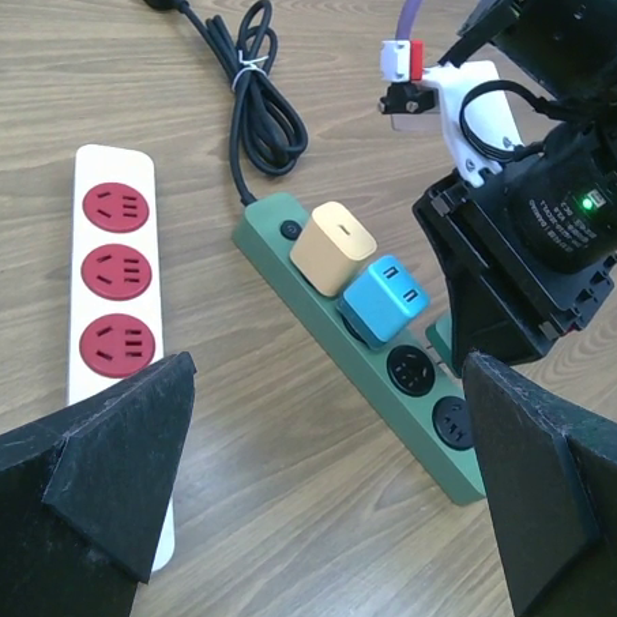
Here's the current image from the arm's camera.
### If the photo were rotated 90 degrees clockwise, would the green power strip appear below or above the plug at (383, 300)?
Above.

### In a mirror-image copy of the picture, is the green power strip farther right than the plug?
Yes.

